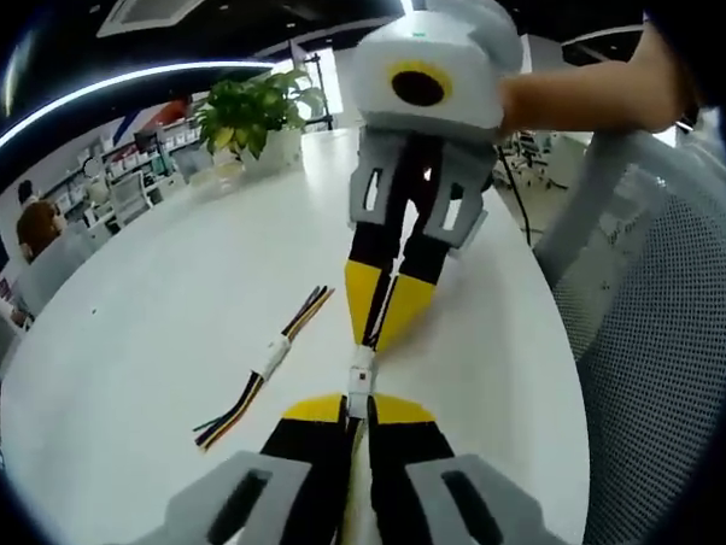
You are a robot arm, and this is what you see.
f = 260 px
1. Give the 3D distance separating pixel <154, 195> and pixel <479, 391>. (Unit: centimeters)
323.2 centimeters
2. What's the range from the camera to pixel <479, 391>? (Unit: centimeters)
12.5 centimeters
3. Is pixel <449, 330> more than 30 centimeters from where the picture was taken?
no
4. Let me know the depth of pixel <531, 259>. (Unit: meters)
0.216 meters
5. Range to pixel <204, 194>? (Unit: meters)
0.646 meters
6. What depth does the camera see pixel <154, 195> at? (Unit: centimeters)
206.4 centimeters
